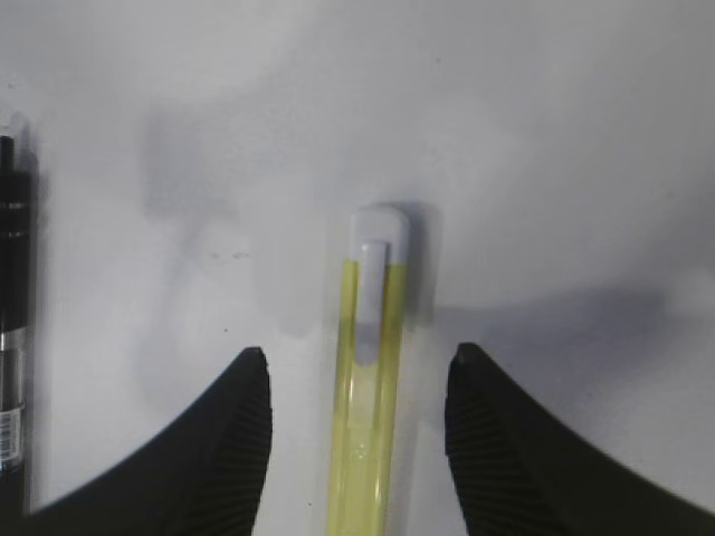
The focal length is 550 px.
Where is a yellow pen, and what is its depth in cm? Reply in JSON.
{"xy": [375, 262], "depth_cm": 12.9}
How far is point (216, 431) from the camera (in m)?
0.083
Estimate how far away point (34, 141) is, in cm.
14.8
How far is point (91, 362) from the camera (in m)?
0.156
